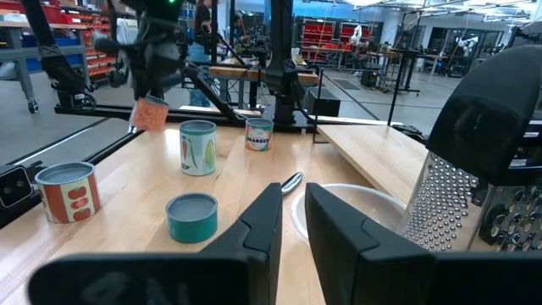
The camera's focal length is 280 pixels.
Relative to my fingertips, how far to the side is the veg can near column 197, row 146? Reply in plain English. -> The side offset from the fingertips to the veg can near column 197, row 146 works out to 135 millimeters left.
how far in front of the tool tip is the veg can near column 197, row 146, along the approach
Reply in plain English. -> The remaining forward travel before the fingers are even with the veg can near column 197, row 146 is 348 millimeters.
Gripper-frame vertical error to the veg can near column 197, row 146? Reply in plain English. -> The up/down offset of the veg can near column 197, row 146 from the tool axis, in the end effector's frame, is 100 millimeters down.
